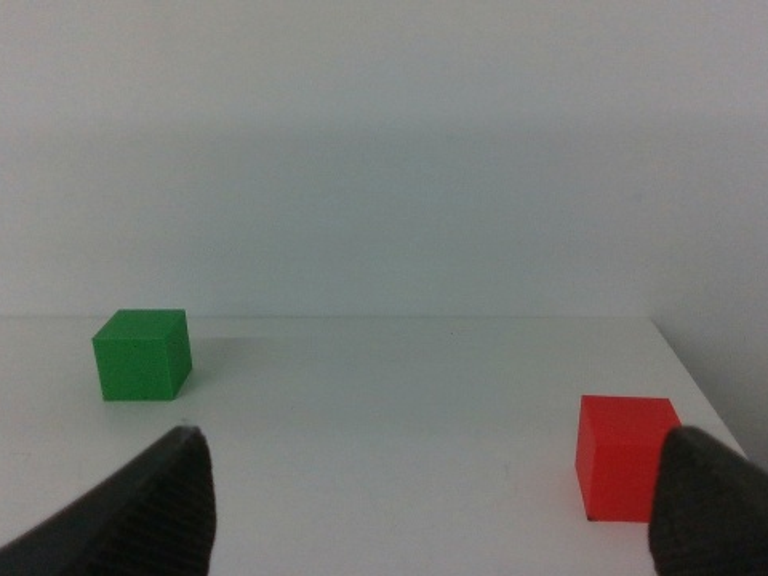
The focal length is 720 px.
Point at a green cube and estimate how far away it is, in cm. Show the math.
Location: (141, 352)
Opposite edges: (95, 355), (191, 355)
Span in the image = 191 - 95 = 96 px
Actual span ≈ 6.8 cm
Distance from the camera = focal length × actual span / span in the image = 720 × 6.8 / 96 = 51.0 cm
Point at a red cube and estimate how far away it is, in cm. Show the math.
Location: (624, 458)
Opposite edges: (621, 521), (630, 398)
Span in the image = √((630 - 621)² + (521 - 398)²) = 123 px
Actual span ≈ 6.8 cm
Distance from the camera = focal length × actual span / span in the image = 720 × 6.8 / 123 = 39.8 cm
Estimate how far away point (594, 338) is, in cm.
61.1
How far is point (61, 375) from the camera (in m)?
0.540
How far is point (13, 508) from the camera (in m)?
0.407
